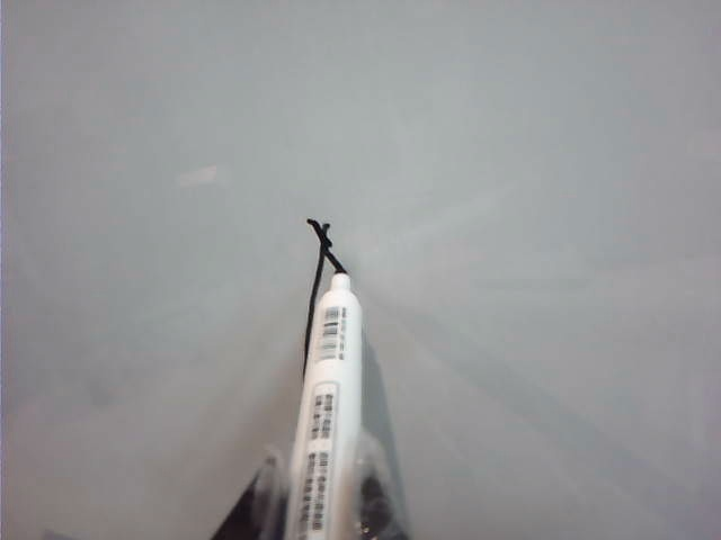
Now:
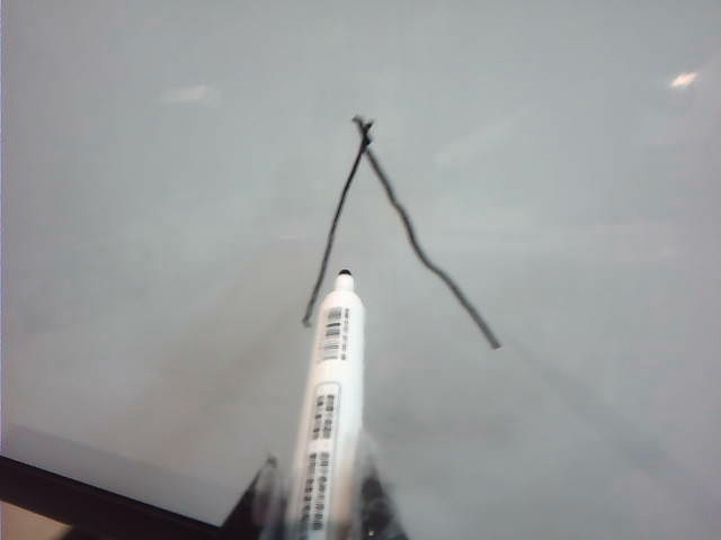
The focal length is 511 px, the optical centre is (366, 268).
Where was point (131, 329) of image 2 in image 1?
[121, 453]
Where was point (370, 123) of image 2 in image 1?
[327, 224]
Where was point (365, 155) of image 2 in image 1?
[327, 258]
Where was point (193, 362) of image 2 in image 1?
[187, 488]
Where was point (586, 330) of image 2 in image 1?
[630, 451]
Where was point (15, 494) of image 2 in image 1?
out of view
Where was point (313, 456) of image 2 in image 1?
on the gripper
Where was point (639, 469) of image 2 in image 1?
out of view
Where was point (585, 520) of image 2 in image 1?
out of view
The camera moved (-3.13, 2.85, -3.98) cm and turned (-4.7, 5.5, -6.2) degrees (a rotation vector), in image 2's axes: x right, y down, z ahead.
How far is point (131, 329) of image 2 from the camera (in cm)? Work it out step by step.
Same point in image 1: (121, 453)
Lens distortion: small
Without the rotation = (121, 453) rotated by (4.7, -5.5, 6.2) degrees = (47, 385)
Parallax in x = 47 − 131 = -84 px
Pixels from centre = 47 − 366 = -319 px
Depth = (focal length × move right − pixels from centre × move ahead) ÷ parallax = (511 × (-3.13) − (-319) × (-3.98)) ÷ (-84) = (-1599.43 − 1269.62) ÷ (-84) = -2869.05 ÷ (-84) = 34.2 cm
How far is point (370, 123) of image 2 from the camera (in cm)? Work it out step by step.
Same point in image 1: (327, 224)
Lens distortion: small
Without the rotation = (327, 224) rotated by (4.7, -5.5, 6.2) degrees = (284, 174)
Parallax in x = 284 − 370 = -86 px
Pixels from centre = 284 − 366 = -82 px
Depth = (focal length × move right − pixels from centre × move ahead) ÷ parallax = (511 × (-3.13) − (-82) × (-3.98)) ÷ (-86) = (-1599.43 − 326.36) ÷ (-86) = -1925.79 ÷ (-86) = 22.4 cm
